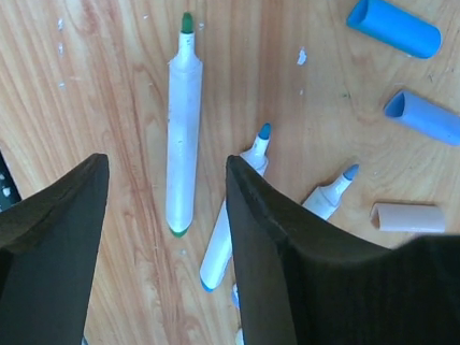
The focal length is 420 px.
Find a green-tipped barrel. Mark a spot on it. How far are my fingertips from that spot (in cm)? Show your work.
Where the fingertips would meet: pixel (165, 167), depth ≈ 14.9 cm
Green-tipped barrel: pixel (183, 130), depth ≈ 17.4 cm
Ahead = object depth - fingertip depth = 17.4 - 14.9 = 2.5 cm
Right of the fingertips ≈ 0.6 cm
Down from the fingertips ≈ -1.2 cm
Straight-line distance = √(ahead² + right² + down²) = √(2.5² + 0.6² + (-1.2)²) = 2.8 cm
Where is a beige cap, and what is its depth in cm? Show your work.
Location: (410, 216)
Edge pixels: (407, 232), (409, 203)
Size in pixels = √((409 - 407)² + (232 - 203)²) = 29 px
Actual size ≈ 1.3 cm
Distance from the camera = focal length · actual size / size in pixels = 420 · 1.3 / 29 = 18.8 cm
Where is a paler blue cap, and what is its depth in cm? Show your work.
Location: (423, 118)
Edge pixels: (421, 132), (434, 104)
Size in pixels = √((434 - 421)² + (132 - 104)²) = 31 px
Actual size ≈ 1.2 cm
Distance from the camera = focal length · actual size / size in pixels = 420 · 1.2 / 31 = 16.3 cm
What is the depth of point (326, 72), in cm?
16.3
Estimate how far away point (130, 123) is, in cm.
18.3
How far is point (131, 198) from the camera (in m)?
0.208
